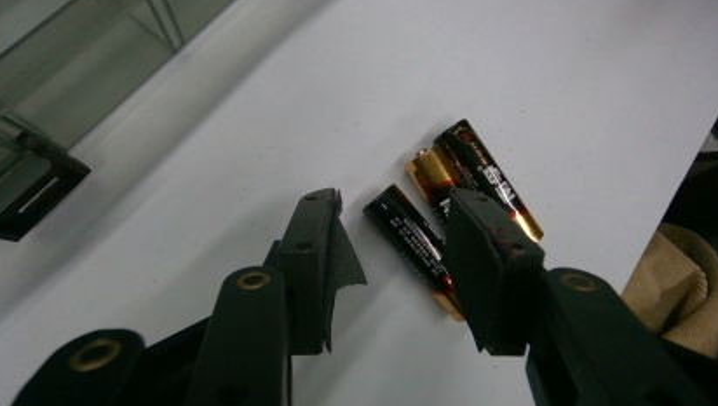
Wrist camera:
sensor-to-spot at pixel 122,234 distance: 11.3 cm
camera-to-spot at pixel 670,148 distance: 16.4 cm
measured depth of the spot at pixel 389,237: 12.3 cm
